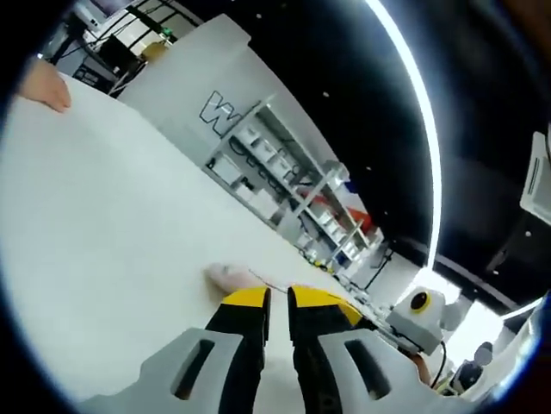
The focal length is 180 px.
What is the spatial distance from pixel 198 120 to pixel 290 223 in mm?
2661

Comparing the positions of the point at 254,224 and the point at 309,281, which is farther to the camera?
the point at 254,224

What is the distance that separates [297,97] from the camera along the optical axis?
12.373 feet

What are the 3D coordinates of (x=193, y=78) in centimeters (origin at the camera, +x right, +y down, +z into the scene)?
(-169.1, -249.6, 262.7)

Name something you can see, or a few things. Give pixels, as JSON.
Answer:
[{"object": "white table", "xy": [103, 199]}, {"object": "resealable bag", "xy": [230, 276]}]

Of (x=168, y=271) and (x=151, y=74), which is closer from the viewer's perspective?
(x=168, y=271)

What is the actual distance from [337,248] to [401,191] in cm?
234.6

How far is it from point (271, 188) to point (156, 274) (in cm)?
434.4

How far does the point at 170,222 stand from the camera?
0.711 feet

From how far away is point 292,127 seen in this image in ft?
13.074

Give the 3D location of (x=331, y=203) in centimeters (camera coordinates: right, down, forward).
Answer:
(142.4, -6.0, 486.5)

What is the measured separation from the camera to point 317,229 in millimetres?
4781

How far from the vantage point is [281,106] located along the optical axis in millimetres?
3686

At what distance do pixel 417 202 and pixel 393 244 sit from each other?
114.99 inches

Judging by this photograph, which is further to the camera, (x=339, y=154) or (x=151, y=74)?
(x=339, y=154)

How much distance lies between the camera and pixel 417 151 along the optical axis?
2.664 metres

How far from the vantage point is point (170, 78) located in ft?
7.801

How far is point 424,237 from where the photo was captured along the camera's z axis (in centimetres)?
425.4
